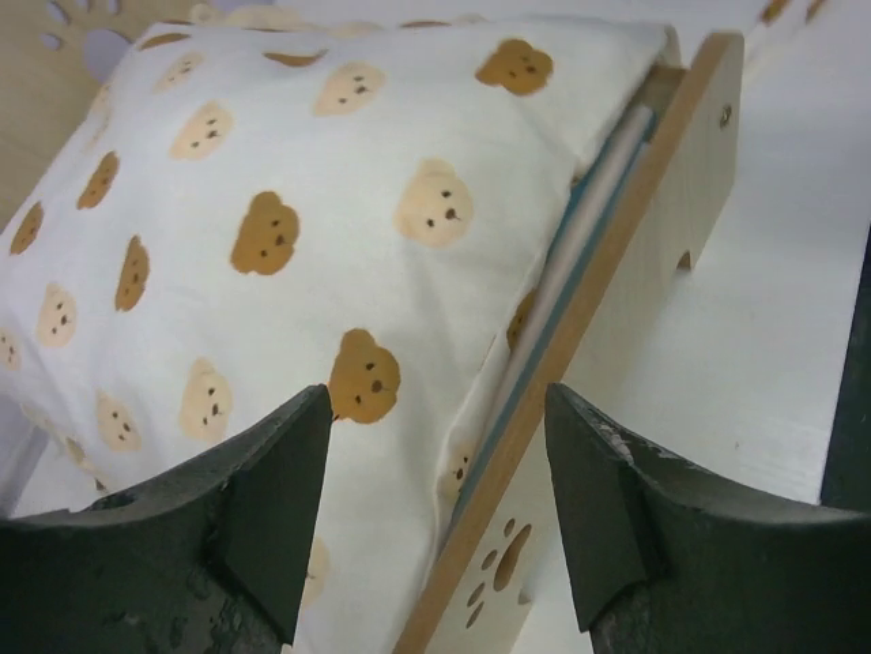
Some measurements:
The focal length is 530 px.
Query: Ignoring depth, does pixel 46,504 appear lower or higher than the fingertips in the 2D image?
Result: Pixel 46,504 is lower in the 2D image.
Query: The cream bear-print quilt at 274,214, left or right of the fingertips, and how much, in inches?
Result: Should be 3.0 inches left.
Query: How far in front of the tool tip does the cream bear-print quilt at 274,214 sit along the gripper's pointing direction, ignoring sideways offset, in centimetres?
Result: It's 11.9 centimetres.
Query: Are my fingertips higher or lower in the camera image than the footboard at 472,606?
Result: In the camera image, the fingertips appear higher than the footboard at 472,606.
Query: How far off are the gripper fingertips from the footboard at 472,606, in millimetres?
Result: The footboard at 472,606 is 136 millimetres away.
